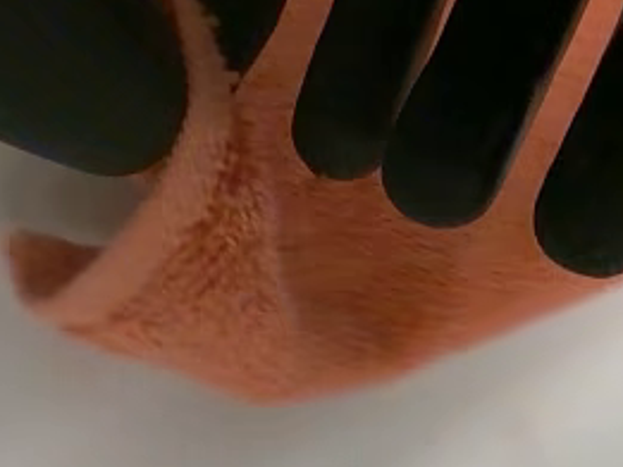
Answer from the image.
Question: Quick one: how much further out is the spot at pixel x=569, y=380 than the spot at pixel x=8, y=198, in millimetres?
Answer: 42

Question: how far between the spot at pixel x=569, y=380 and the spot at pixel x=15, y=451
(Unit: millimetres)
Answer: 132

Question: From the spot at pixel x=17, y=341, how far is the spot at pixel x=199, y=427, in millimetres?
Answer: 42

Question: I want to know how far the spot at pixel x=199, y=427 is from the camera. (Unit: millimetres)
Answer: 203

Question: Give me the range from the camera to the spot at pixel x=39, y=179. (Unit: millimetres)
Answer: 194

